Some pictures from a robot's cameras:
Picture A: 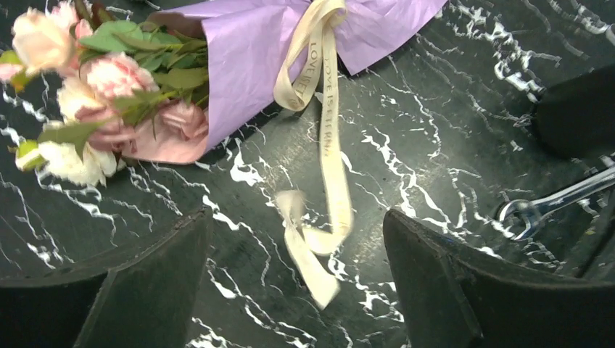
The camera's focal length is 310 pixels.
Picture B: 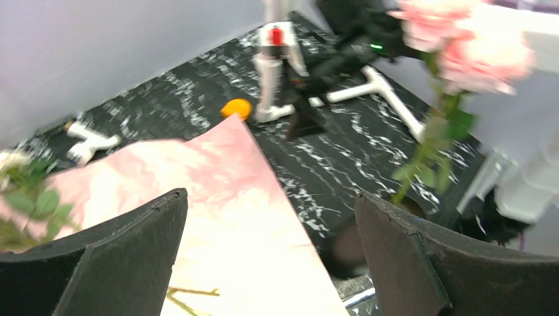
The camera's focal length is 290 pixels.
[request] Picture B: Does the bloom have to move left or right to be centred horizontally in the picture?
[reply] left
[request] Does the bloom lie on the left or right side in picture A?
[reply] left
